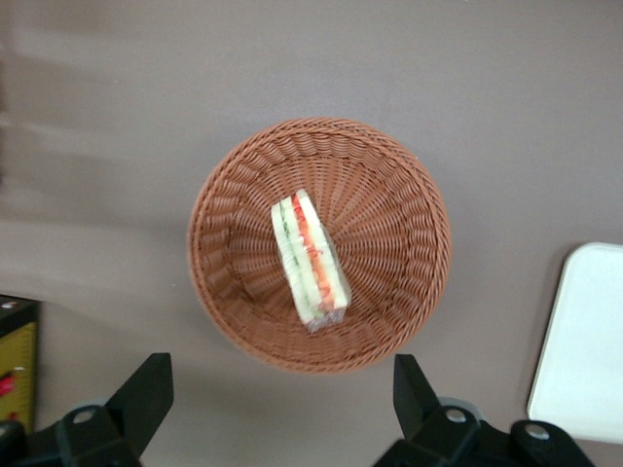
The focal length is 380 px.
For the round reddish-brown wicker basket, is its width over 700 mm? no
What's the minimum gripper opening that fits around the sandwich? ~55 mm
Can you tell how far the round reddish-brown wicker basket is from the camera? ~427 mm
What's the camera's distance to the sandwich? ~375 mm
